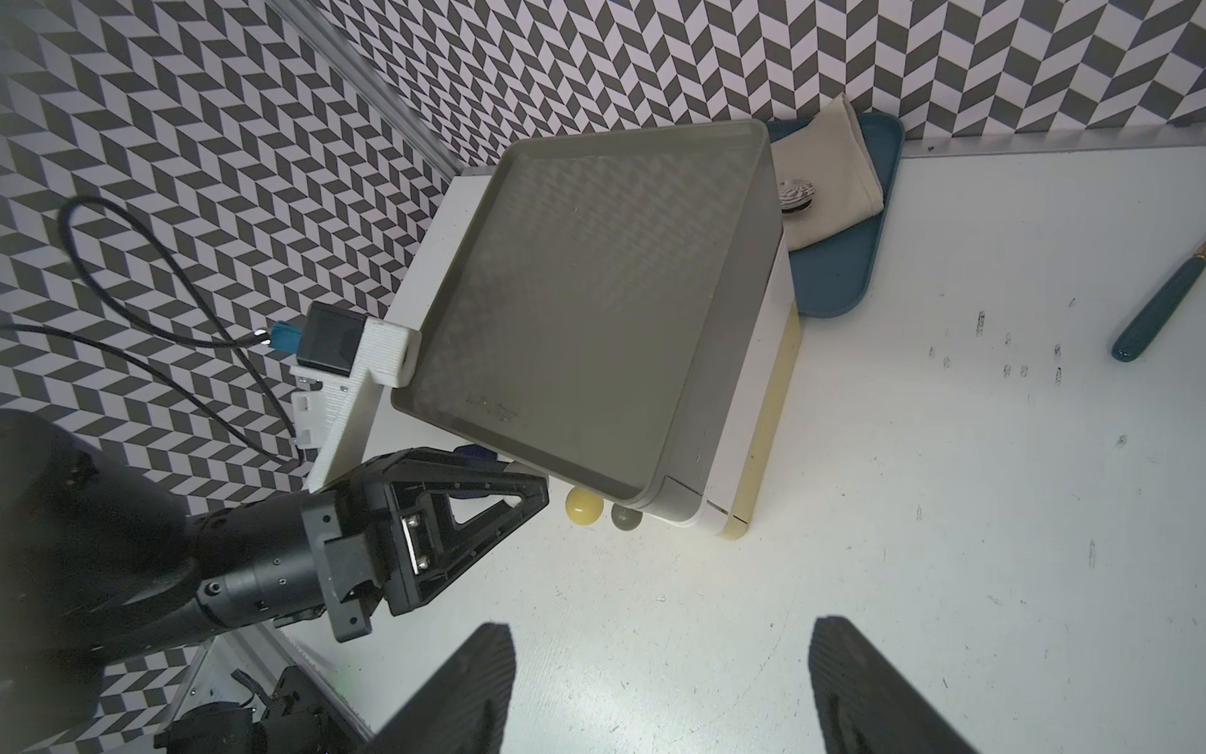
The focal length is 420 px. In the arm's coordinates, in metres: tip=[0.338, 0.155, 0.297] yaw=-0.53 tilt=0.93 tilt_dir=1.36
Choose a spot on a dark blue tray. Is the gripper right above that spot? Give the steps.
Dark blue tray: at (843, 262)
Where the gripper would land: (774, 603)
Offset right in the picture ≈ 0.098 m
Offset up in the picture ≈ 0.279 m
Picture right, in the arm's axes = (cos(yaw), sin(yaw)) = (cos(-0.53), sin(-0.53)) = (0.863, -0.506)
Picture up, in the arm's axes = (-sin(yaw), cos(yaw)) = (0.506, 0.863)
Move = offset right · picture right + offset up · picture up = 0.098 · (0.863, -0.506) + 0.279 · (0.506, 0.863) = (0.226, 0.191) m
Goal = tip + move = (0.338, 0.155) + (0.226, 0.191) = (0.564, 0.346) m
Distance to move = √(0.226² + 0.191²) = 0.296 m
Lined up (within 0.02 m)? 0.296 ≥ 0.02, so no
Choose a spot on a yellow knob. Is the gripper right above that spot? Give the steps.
Yellow knob: at (582, 507)
Where the gripper would land: (774, 603)
Offset right in the picture ≈ -0.116 m
Offset up in the picture ≈ 0.060 m
Picture right, in the arm's axes = (cos(yaw), sin(yaw)) = (cos(-0.53), sin(-0.53)) = (0.863, -0.506)
Picture up, in the arm's axes = (-sin(yaw), cos(yaw)) = (0.506, 0.863)
Move = offset right · picture right + offset up · picture up = -0.116 · (0.863, -0.506) + 0.060 · (0.506, 0.863) = (-0.070, 0.110) m
Goal = tip + move = (0.338, 0.155) + (-0.070, 0.110) = (0.268, 0.265) m
Distance to move = √((-0.070)² + 0.110²) = 0.130 m
Lined up (within 0.02 m)? 0.130 ≥ 0.02, so no
